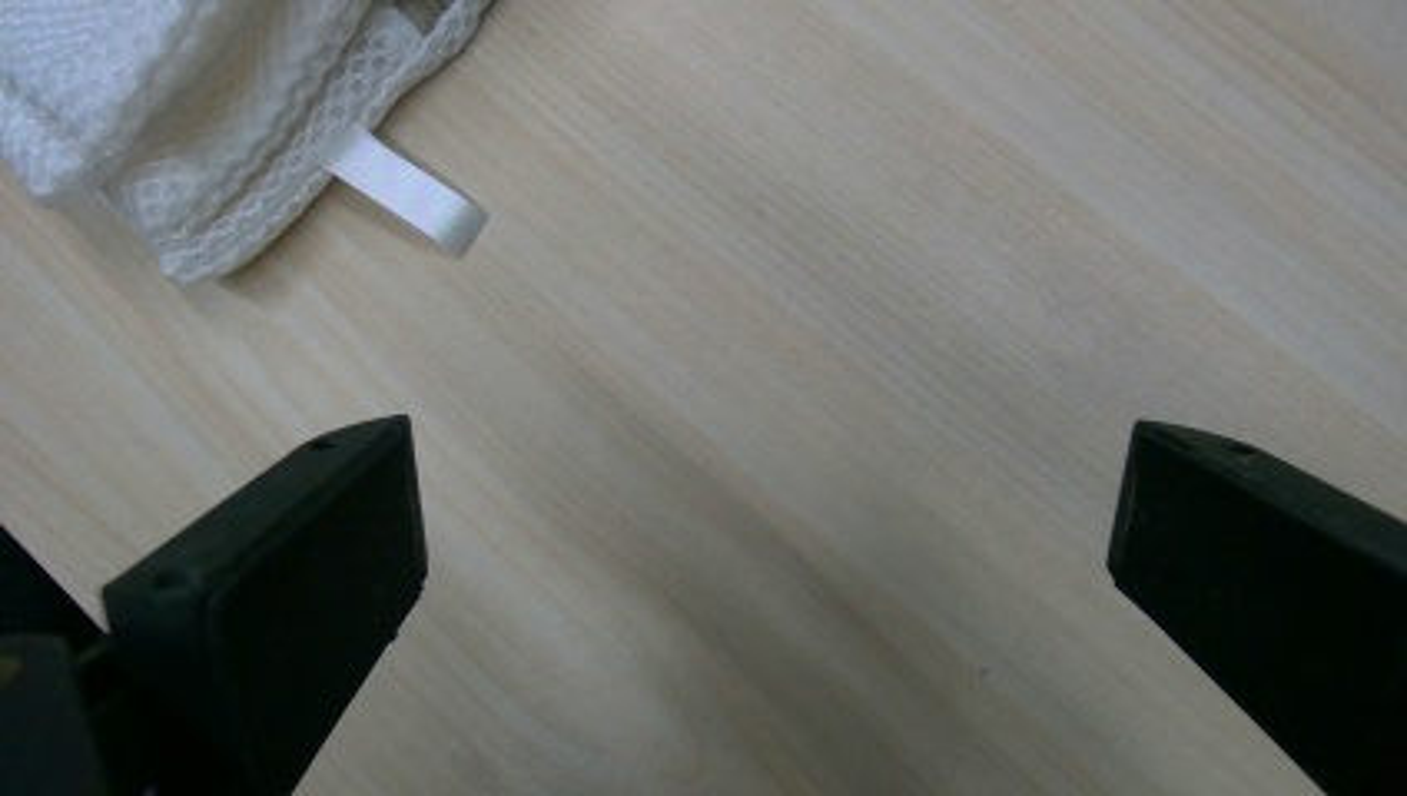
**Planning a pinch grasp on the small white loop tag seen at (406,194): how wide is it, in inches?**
0.4 inches

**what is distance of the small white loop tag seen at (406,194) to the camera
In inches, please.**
5.7 inches

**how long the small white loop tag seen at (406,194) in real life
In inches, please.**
1.3 inches

